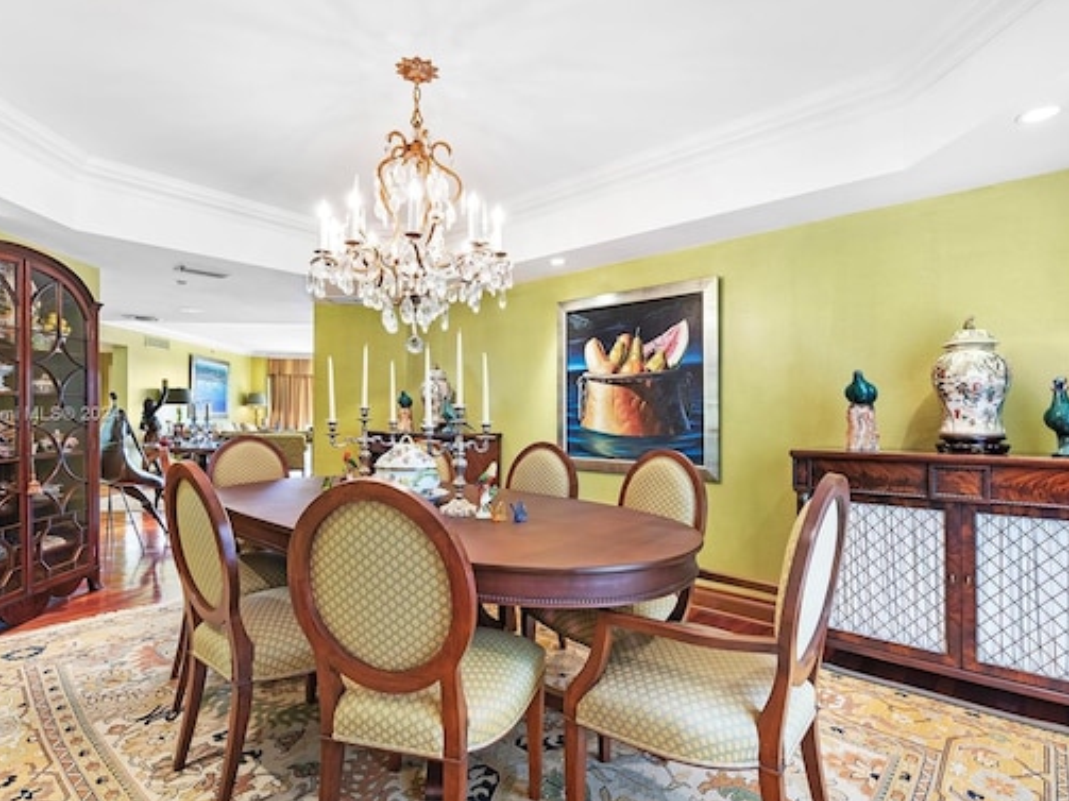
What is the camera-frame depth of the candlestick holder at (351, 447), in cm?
241.0
